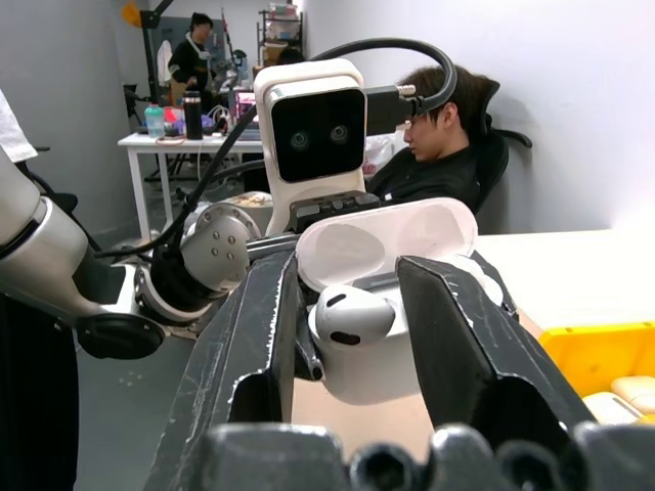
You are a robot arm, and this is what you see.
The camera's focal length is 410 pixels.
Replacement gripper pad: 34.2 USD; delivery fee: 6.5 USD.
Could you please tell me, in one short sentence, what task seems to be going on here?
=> A robot gripper seems to be handling a white earbud and its case.
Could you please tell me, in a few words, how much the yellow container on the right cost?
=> Sorry, the photo can't show that.
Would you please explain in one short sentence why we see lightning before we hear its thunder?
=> Light travels through air much faster than sound does.
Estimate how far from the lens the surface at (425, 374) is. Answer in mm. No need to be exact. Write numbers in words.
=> eighty-one millimetres
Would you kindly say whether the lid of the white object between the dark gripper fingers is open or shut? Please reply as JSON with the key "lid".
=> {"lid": "open"}
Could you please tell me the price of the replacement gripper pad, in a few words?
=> 34.2 USD
